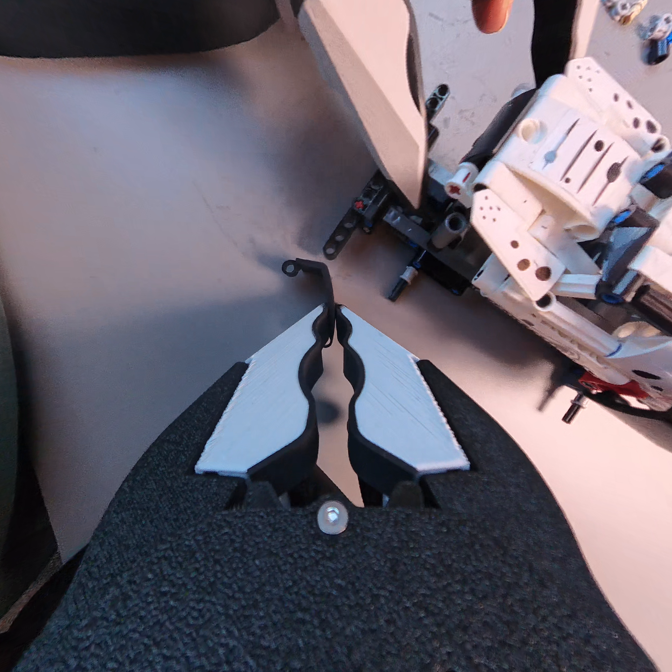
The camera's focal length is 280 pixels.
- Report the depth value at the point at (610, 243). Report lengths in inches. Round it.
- about 3 inches
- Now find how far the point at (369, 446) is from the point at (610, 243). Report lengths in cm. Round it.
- about 10 centimetres
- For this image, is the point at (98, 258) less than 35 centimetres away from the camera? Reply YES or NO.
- YES
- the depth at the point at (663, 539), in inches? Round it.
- about 7 inches
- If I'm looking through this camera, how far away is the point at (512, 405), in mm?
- about 163 millimetres
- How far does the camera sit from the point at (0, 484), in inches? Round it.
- about 5 inches
